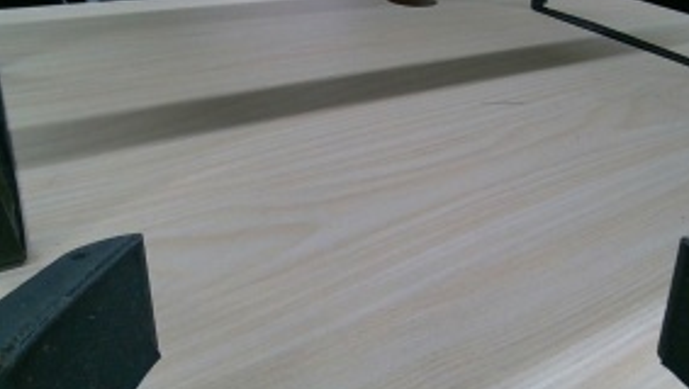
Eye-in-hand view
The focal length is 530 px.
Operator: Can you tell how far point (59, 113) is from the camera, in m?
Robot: 0.284 m
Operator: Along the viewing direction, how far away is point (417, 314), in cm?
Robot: 17.4 cm
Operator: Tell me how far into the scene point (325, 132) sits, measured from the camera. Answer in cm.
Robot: 27.9 cm
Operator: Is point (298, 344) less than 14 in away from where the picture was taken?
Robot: yep
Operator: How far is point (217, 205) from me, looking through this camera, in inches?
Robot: 8.7 in
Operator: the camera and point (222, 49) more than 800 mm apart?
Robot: nope
